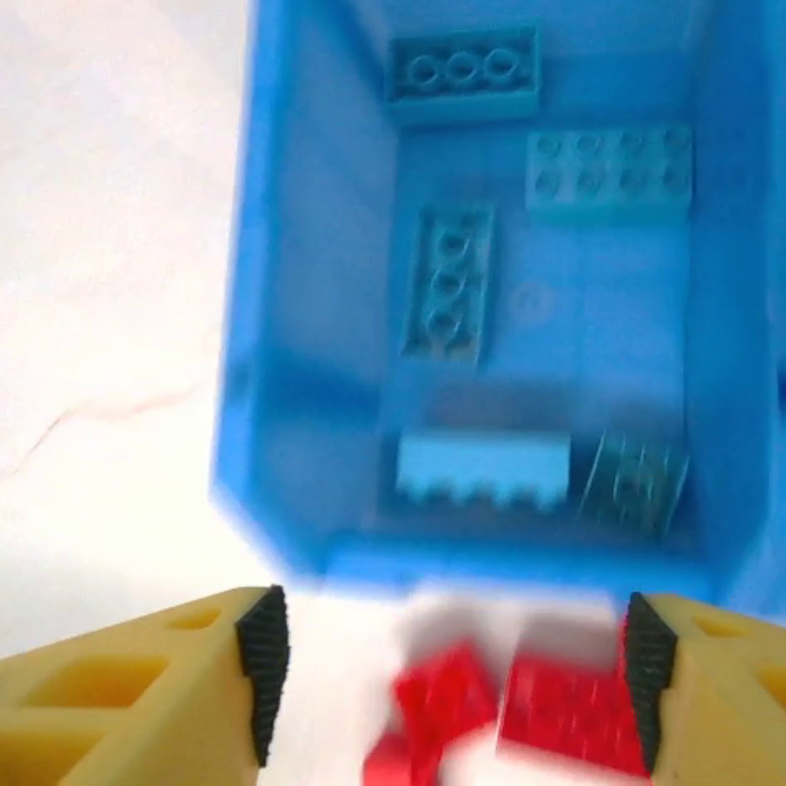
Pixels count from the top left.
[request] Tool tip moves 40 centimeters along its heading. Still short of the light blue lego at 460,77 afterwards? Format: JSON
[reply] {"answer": false}
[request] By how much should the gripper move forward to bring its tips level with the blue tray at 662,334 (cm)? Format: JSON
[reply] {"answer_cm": 17.7}
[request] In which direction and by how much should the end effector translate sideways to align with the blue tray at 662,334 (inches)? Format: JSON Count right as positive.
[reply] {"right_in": 3.3}
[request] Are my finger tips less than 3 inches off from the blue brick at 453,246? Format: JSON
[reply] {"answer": false}
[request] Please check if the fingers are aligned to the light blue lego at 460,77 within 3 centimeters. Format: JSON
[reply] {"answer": false}
